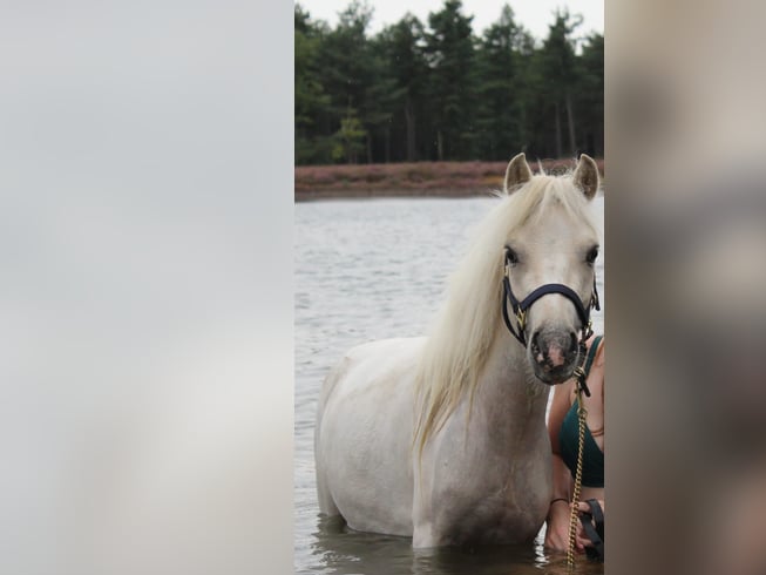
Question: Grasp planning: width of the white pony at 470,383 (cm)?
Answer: 48 cm

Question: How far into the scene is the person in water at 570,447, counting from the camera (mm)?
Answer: 4161 mm

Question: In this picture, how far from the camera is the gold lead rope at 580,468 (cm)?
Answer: 379 cm

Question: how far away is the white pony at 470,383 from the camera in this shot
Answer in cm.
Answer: 405 cm

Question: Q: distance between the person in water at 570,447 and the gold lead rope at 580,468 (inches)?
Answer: 15 in

